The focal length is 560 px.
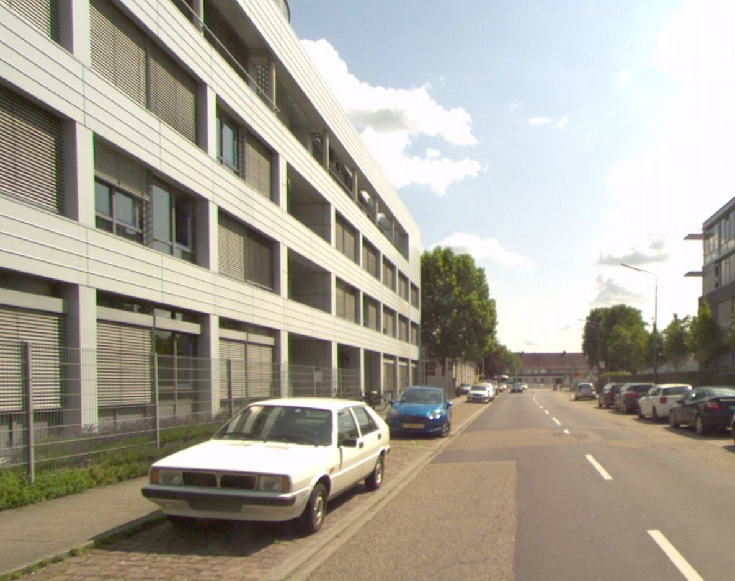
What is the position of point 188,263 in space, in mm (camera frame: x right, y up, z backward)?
(-4648, 574, -18495)

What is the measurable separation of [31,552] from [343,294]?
25103 mm

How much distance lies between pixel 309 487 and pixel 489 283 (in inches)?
2057

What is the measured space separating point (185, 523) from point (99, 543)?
3.64 ft

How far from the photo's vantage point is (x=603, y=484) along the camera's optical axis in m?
7.49

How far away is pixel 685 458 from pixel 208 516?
8.41m

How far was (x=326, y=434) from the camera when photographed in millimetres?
8043

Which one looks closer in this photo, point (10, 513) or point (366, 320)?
point (10, 513)

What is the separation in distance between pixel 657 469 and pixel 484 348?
4595 cm

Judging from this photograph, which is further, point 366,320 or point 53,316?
point 366,320

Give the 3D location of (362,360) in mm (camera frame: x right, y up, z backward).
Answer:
(-49, -3912, -32764)

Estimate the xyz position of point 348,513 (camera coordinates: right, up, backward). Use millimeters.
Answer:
(-241, -3006, -7686)

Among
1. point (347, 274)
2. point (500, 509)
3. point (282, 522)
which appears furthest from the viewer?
point (347, 274)

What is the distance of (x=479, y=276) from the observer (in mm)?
54960

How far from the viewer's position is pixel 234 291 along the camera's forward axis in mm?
19546

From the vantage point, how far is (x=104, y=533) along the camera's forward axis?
6809 millimetres

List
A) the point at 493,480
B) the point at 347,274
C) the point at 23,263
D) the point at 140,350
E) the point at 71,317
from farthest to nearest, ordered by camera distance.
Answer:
1. the point at 347,274
2. the point at 140,350
3. the point at 71,317
4. the point at 23,263
5. the point at 493,480

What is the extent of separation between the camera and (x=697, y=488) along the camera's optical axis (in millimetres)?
6741

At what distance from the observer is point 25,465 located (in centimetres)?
794

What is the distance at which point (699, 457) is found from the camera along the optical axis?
31.8 feet

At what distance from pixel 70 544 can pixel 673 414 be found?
53.1 ft

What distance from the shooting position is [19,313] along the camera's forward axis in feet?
41.0

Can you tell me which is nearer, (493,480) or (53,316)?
(493,480)
